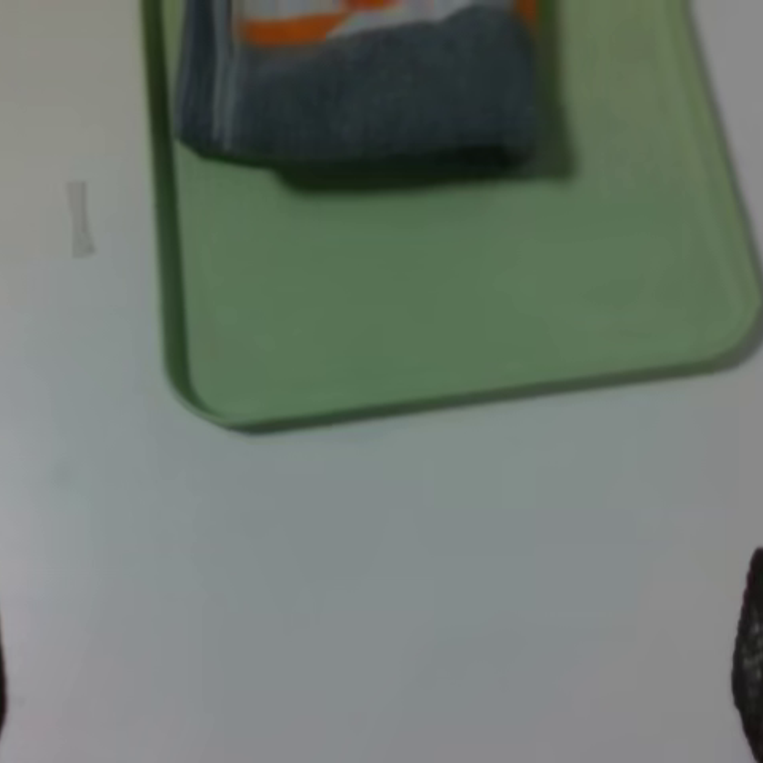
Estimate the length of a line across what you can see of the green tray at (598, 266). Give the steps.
Physical size ≈ 27.3 cm
Opposite edges: (160, 216), (731, 180)
Apparent size = √((731 − 160)² + (216 − 180)²) = 572 px
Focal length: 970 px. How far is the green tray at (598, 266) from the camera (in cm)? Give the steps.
Depth = focal length × physical size / apparent size = 970 × 27.3 / 572 = 46.3 cm
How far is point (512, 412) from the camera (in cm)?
43.4
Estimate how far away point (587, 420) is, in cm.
43.2
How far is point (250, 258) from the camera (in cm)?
46.2
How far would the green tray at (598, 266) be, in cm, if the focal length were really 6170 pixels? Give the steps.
Depth = focal length × physical size / apparent size = 6170 × 27.3 / 572 = 294.5 cm
